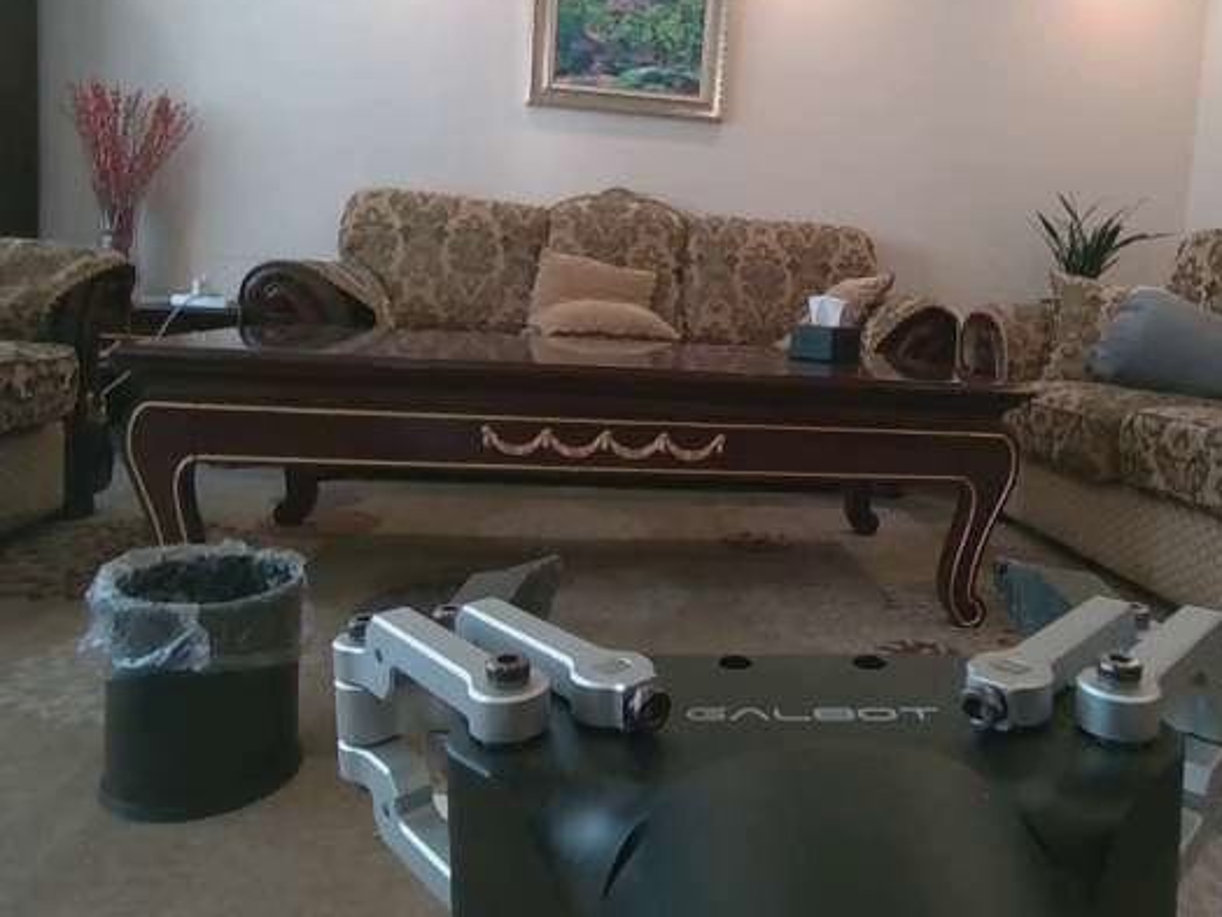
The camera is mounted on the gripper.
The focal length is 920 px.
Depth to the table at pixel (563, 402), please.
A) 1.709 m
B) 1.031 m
A)
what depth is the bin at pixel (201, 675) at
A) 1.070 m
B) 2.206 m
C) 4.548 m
A)
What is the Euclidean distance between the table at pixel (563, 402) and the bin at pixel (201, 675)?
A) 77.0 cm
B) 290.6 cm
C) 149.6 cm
A)
